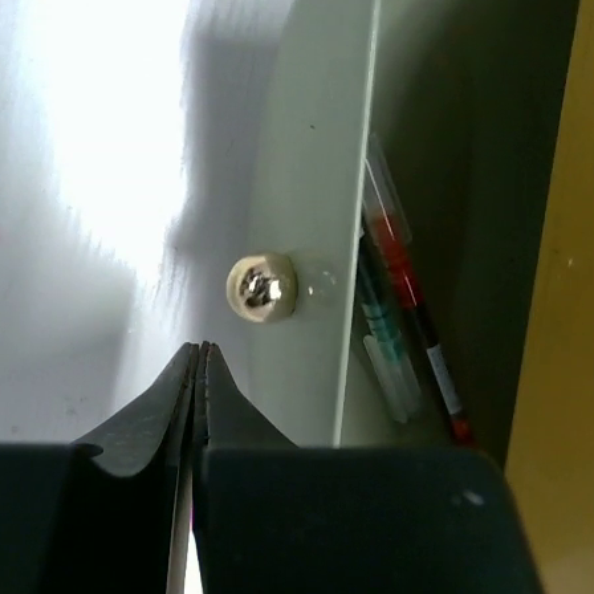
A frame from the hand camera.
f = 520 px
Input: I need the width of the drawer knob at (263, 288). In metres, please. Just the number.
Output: 0.021
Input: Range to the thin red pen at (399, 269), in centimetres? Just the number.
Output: 18.9
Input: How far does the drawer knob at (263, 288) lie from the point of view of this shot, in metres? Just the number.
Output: 0.153
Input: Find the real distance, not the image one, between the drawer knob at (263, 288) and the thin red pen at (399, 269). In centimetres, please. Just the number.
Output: 6.4
